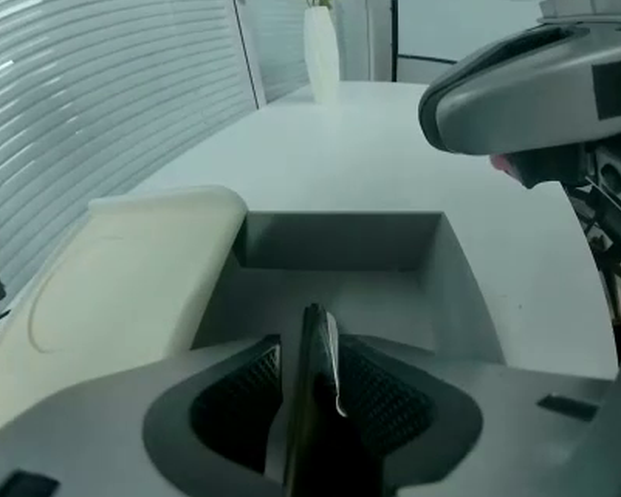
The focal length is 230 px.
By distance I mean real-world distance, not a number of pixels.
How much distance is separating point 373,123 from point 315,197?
0.232 metres

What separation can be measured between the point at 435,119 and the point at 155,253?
13.9 centimetres

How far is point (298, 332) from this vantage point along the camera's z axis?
5.66 inches

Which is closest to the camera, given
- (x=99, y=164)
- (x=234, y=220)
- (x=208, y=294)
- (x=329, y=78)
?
(x=208, y=294)

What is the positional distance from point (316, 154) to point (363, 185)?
0.335 ft

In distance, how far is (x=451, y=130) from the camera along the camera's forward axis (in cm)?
6.5

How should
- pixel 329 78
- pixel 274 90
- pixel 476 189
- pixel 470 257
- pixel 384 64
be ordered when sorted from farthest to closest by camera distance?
pixel 384 64
pixel 274 90
pixel 329 78
pixel 476 189
pixel 470 257

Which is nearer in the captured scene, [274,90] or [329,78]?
[329,78]

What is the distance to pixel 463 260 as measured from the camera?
10.1 cm

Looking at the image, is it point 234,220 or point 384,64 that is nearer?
point 234,220

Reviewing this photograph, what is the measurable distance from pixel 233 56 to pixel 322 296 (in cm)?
55.8

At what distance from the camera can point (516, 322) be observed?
124 millimetres

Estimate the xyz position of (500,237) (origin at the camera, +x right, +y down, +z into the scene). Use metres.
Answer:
(0.164, -0.006, 0.170)

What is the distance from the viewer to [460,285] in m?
0.104

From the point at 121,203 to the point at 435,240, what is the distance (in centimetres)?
20.9

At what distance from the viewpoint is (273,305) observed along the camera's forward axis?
0.516 ft

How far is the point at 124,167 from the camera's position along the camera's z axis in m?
0.315

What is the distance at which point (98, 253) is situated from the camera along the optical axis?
0.115m

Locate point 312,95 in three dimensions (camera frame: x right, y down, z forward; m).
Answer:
(0.004, -0.415, 0.554)

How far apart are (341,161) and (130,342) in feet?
0.916

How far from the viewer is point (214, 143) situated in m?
0.399

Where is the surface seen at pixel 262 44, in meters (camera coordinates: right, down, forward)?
(-0.123, -0.511, 0.454)

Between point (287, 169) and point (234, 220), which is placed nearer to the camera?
point (234, 220)
